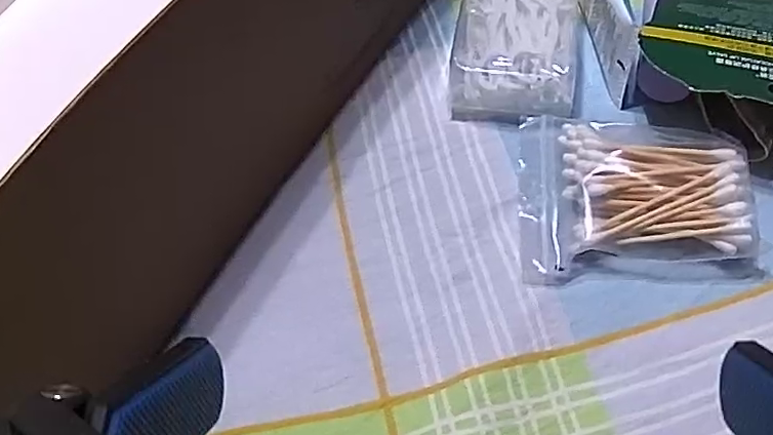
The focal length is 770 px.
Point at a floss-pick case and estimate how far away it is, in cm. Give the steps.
Position in the image: (516, 41)
Edge pixels: (453, 37), (579, 45)
Apparent span = √((579 - 453)² + (45 - 37)²) = 126 px
Actual span ≈ 5.8 cm
Distance = focal length × actual span / apparent span = 770 × 5.8 / 126 = 35.4 cm
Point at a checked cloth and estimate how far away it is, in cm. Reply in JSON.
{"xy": [445, 431], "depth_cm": 26.0}
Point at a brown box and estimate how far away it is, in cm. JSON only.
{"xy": [96, 82], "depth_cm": 20.1}
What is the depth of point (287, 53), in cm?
29.5
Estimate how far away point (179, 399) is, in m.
0.115
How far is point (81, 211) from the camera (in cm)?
21.1
